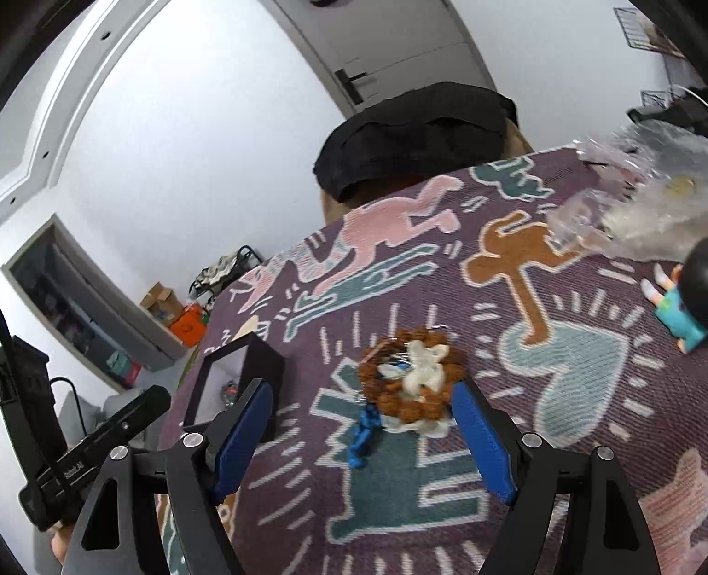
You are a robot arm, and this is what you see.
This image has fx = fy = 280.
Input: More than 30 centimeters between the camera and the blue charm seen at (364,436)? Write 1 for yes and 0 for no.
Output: 0
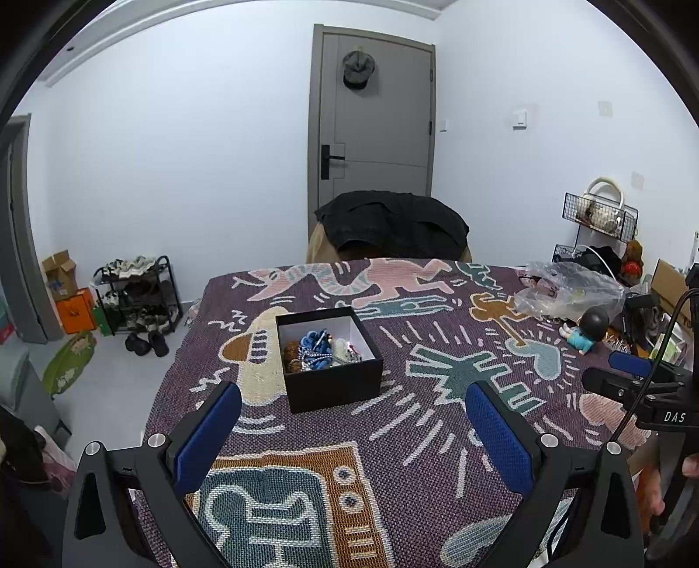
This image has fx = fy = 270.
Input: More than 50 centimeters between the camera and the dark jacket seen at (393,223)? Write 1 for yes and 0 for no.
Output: 1
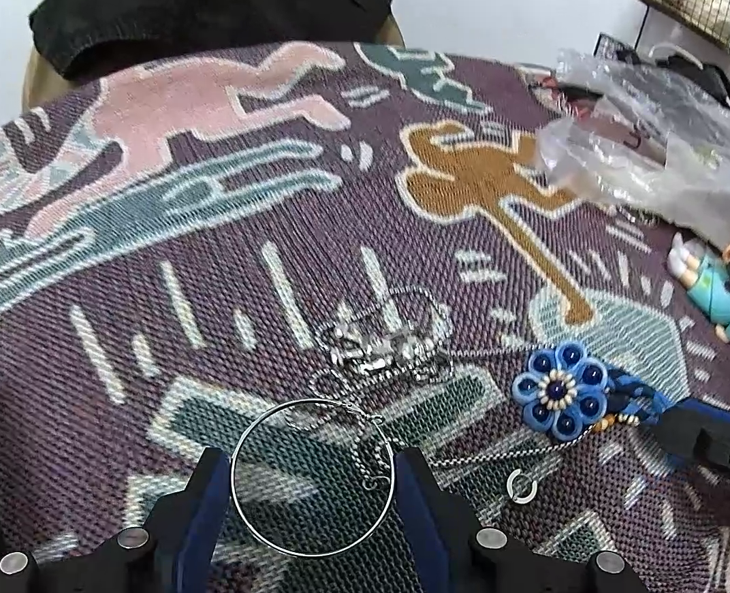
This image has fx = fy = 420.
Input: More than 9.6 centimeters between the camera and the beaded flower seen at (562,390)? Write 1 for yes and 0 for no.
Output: 1
